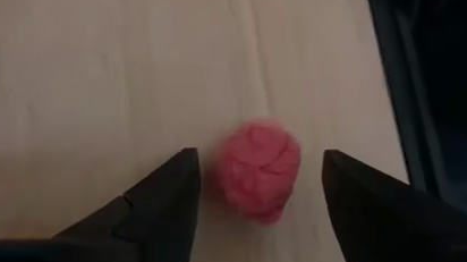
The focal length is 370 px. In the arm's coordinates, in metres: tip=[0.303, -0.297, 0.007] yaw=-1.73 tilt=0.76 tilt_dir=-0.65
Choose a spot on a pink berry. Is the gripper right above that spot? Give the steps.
Pink berry: pixel (259, 170)
Where the gripper would land: (260, 170)
Gap right in the picture: about -0.007 m
Gap up in the picture: about -0.001 m
Picture right, in the arm's axes = (cos(yaw), sin(yaw)) = (cos(-1.73), sin(-1.73)) = (-0.159, -0.987)
Picture up, in the arm's axes = (-sin(yaw), cos(yaw)) = (0.987, -0.159)
Move = gap right * picture right + gap up * picture up = -0.007 * (-0.159, -0.987) + (-0.001) * (0.987, -0.159) = (0.000, 0.007) m
Target = tip + move = (0.303, -0.297) + (0.000, 0.007) = (0.303, -0.290) m
Distance to move = sqrt(0.000^2 + 0.007^2) = 0.007 m
Lined up (within 0.02 m)? 0.007 < 0.02, so yes
